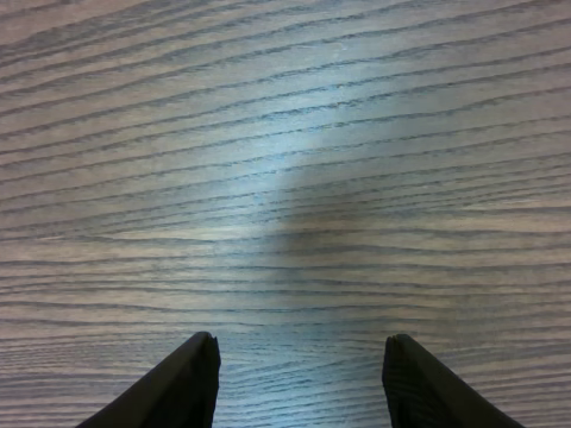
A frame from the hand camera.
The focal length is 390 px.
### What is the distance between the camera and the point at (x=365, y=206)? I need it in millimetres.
Depth: 187 millimeters.

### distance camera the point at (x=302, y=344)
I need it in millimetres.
The depth is 197 millimeters.

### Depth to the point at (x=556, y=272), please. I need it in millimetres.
184 millimeters.

